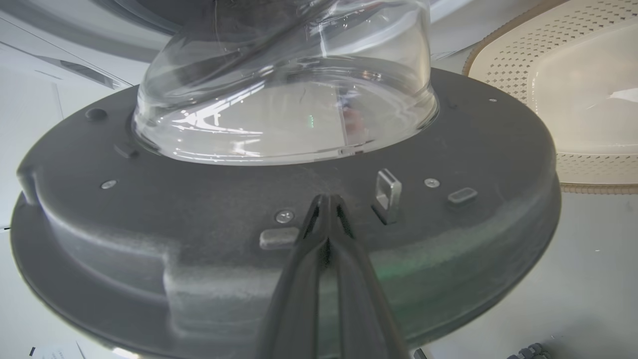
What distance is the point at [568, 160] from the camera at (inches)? 13.6 in
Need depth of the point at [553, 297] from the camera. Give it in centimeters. 39.2 cm
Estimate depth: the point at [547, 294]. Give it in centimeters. 40.0 cm
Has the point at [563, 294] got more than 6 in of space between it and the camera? yes
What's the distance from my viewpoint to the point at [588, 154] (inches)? 12.8 in
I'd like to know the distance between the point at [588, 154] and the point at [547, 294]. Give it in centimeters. 24.0 cm
